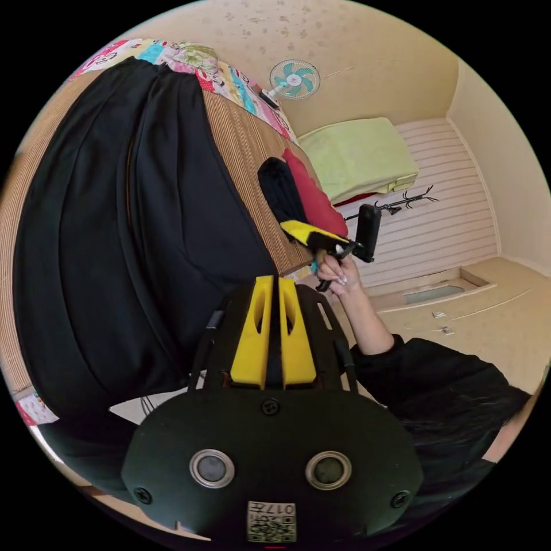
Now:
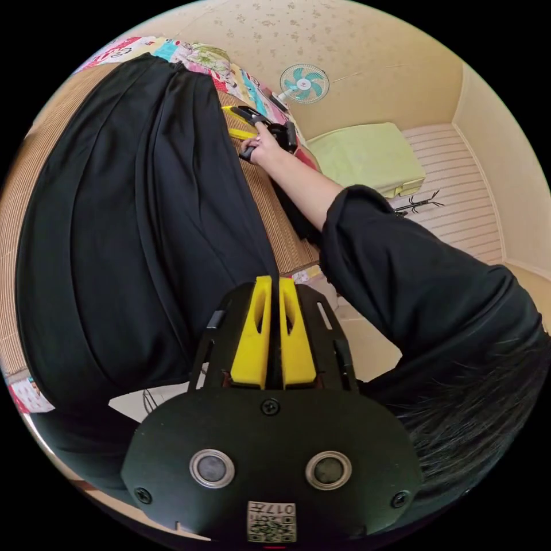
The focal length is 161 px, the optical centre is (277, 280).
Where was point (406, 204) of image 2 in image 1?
[399, 200]
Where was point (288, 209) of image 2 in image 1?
[276, 211]
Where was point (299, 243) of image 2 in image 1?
[288, 244]
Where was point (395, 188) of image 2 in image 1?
[389, 183]
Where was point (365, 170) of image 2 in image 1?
[357, 166]
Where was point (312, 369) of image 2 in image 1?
on the gripper
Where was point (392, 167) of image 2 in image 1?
[385, 162]
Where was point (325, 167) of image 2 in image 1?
[317, 164]
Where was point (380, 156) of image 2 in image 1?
[373, 151]
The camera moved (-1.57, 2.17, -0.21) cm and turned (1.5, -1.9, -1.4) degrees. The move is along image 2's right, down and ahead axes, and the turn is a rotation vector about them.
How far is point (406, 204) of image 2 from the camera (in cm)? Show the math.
Match in image 1: (399, 200)
Lens distortion: too large to triangulate
Depth ≈ 144.0 cm
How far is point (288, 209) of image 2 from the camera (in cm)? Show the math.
Match in image 1: (276, 211)
Lens distortion: small
Corrected for the turn = (276, 211) rotated by (-1.5, 1.9, 1.4) degrees = (283, 216)
Parallax in y = 216 − 209 = 7 px, too small to triangulate
Depth ≈ 47.6 cm
